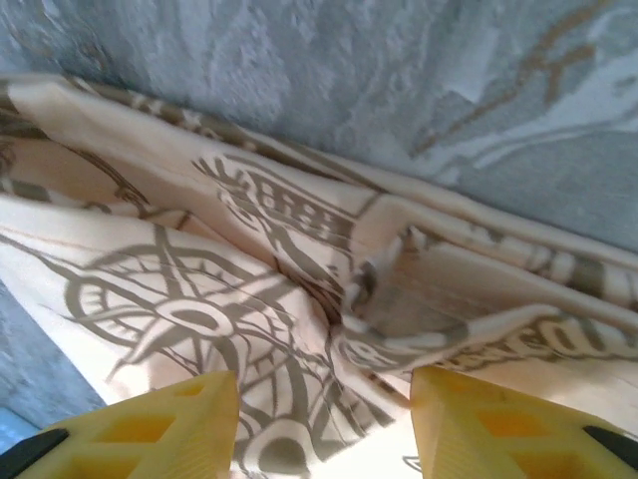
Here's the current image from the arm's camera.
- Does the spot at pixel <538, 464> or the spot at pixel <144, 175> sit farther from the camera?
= spot at pixel <144, 175>
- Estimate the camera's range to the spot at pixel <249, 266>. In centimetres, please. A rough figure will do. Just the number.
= 10
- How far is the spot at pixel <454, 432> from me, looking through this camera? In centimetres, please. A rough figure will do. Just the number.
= 7
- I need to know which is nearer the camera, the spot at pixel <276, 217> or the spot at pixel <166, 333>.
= spot at pixel <276, 217>
